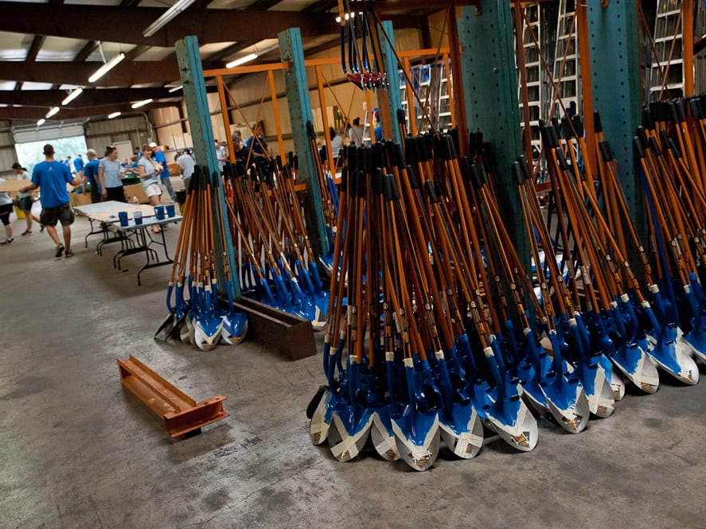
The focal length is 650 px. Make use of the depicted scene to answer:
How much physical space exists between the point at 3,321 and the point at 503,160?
571cm

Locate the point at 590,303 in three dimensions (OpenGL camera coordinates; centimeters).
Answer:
(120, -20, -325)

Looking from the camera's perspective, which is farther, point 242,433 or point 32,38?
point 32,38

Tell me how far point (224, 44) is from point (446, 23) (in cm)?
1499

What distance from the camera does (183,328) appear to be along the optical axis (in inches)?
209

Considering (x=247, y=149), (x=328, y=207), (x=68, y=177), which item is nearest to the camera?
(x=328, y=207)

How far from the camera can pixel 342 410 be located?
3.03 m

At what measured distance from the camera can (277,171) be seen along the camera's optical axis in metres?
5.68

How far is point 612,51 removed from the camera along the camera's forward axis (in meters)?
3.51

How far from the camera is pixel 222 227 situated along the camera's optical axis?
17.0 feet

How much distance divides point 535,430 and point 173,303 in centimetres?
450

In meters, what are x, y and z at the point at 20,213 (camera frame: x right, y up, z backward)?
(-10.13, 1.55, -19.92)

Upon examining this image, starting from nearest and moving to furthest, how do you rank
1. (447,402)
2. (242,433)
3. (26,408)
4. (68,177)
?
(447,402)
(242,433)
(26,408)
(68,177)

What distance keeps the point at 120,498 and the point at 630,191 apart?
9.91ft

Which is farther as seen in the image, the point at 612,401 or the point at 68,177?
the point at 68,177

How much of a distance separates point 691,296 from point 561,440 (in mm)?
1137

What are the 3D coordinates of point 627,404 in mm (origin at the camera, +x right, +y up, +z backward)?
(1293, -660, -3046)

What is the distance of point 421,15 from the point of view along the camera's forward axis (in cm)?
1328

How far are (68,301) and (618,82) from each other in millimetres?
6112

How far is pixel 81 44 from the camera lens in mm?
14713

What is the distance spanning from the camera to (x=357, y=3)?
2908 millimetres

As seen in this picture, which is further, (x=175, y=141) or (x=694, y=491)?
(x=175, y=141)

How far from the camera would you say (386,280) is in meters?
2.87
